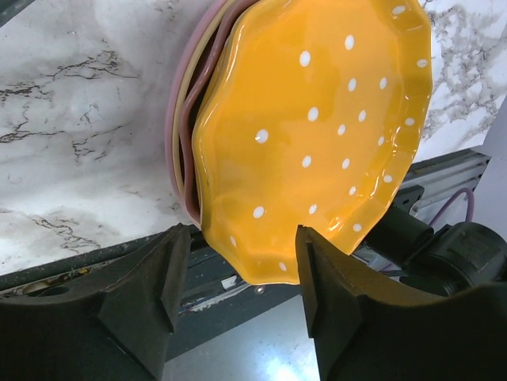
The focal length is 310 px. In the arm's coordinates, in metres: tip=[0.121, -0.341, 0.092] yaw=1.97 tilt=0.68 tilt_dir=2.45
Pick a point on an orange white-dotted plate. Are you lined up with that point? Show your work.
Orange white-dotted plate: pixel (310, 121)
Going straight down, the gripper lands at: (219, 212)
Gap right in the picture ≈ 0.070 m
Gap up in the picture ≈ 0.032 m
Picture right, in the arm's axes = (cos(yaw), sin(yaw)) = (cos(1.97), sin(1.97)) = (-0.389, 0.921)
Picture up, in the arm's axes = (-sin(yaw), cos(yaw)) = (-0.921, -0.389)
Move = gap right × picture right + gap up × picture up = 0.070 × (-0.389, 0.921) + 0.032 × (-0.921, -0.389) = (-0.057, 0.052) m
New position = tip + move = (0.121, -0.341) + (-0.057, 0.052) = (0.064, -0.289) m
Length of the move = √((-0.057)² + 0.052²) = 0.077 m
Lined up (within 0.02 m)? 0.077 ≥ 0.02, so no
